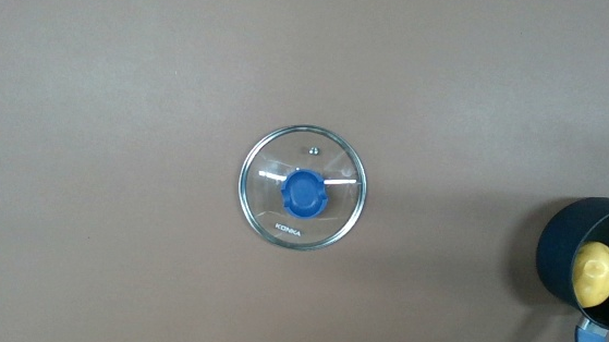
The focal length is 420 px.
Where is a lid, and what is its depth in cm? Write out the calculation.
Location: (301, 176)
Edges: (239, 188), (365, 188)
Apparent size = 365 - 239 = 126 px
Physical size ≈ 17.3 cm
Depth = focal length · physical size / apparent size = 420 · 17.3 / 126 = 57.7 cm
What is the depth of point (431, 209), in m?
0.588
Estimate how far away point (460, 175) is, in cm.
58.1
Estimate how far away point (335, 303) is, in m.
0.609
